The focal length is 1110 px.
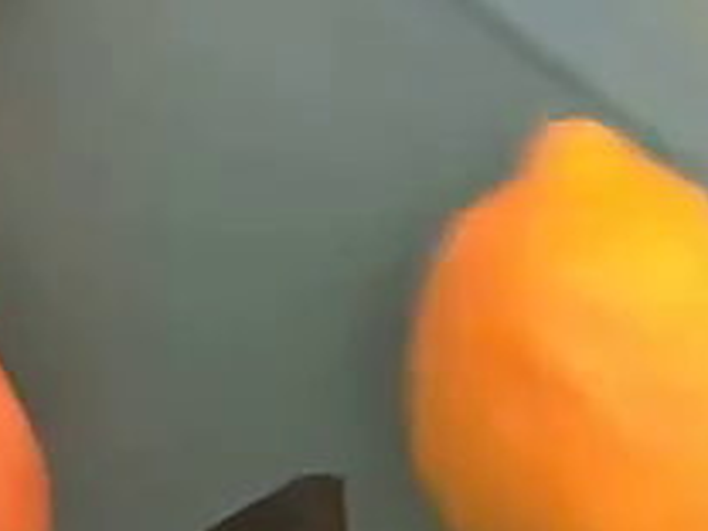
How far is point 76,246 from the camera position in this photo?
17.0 centimetres

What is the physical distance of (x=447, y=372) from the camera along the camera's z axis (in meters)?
0.139

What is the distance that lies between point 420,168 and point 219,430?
51mm

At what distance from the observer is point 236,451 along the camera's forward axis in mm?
176

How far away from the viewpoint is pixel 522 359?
0.431ft

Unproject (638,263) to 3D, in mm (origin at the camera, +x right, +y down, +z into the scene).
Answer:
(34, 0, 130)

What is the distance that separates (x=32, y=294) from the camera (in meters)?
0.170

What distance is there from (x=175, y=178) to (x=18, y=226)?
23 millimetres

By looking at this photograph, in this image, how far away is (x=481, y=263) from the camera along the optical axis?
0.137 metres

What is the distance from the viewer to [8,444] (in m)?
0.133

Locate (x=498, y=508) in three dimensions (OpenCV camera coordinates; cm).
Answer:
(1.9, 3.1, 13.9)

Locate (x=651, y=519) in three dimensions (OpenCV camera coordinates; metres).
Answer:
(0.037, 0.032, 0.132)

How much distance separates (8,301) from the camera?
169 millimetres

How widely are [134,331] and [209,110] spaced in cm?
3.5

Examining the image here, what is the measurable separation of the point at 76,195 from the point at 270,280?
0.030 metres

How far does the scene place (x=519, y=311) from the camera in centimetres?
13.2

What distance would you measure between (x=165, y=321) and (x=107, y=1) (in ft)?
0.152

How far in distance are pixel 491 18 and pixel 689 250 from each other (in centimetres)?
5.7
